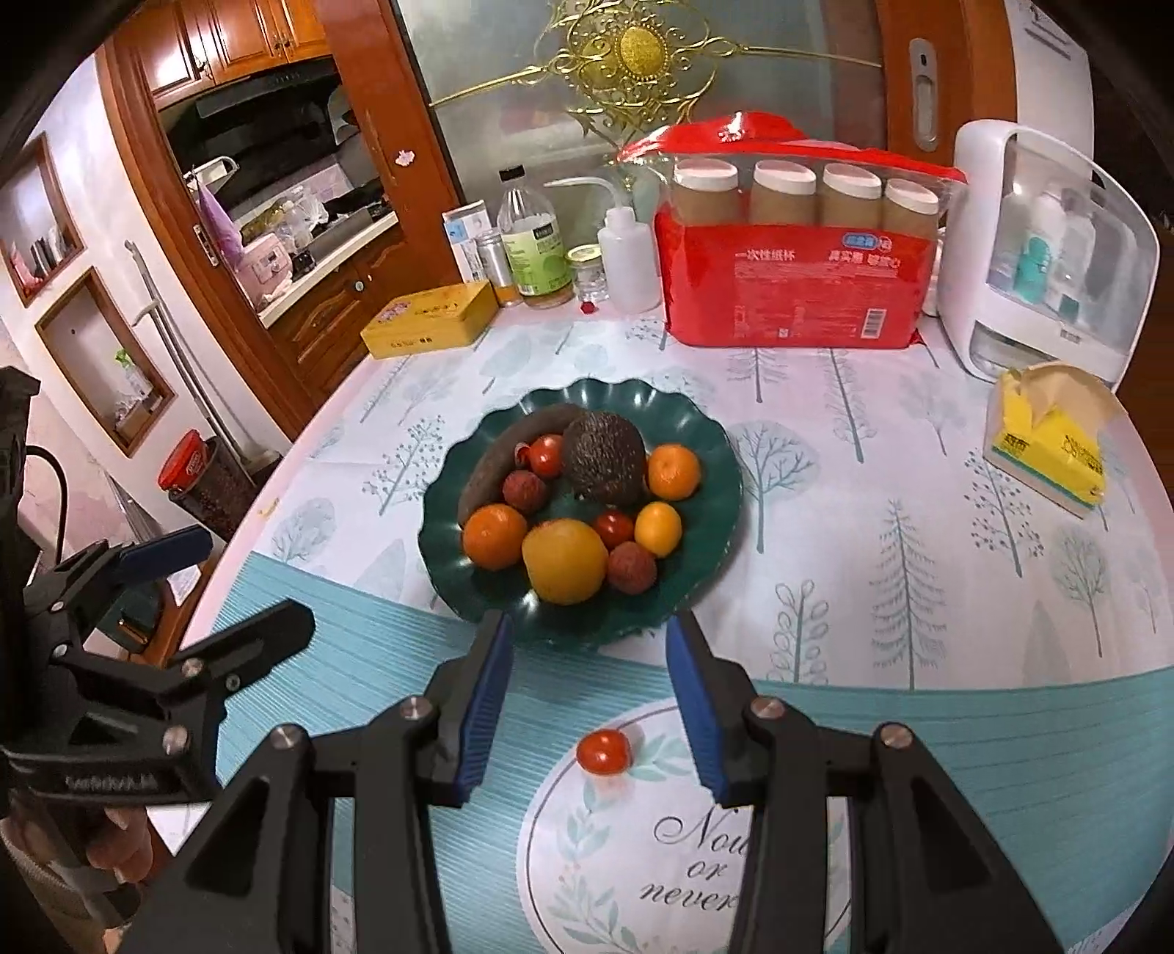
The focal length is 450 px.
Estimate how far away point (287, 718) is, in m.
0.27
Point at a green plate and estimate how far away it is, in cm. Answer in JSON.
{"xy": [666, 419], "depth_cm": 35.6}
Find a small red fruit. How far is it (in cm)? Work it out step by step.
Location: (523, 488)
Edges: (505, 479), (544, 504)
Size in pixels = √((544 - 505)² + (504 - 479)²) = 46 px
True size ≈ 3.4 cm
Distance = focal length · true size / size in pixels = 450 · 3.4 / 46 = 33.3 cm
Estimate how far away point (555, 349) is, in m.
0.48
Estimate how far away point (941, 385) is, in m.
0.34
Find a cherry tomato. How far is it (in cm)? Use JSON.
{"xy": [601, 753], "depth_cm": 21.0}
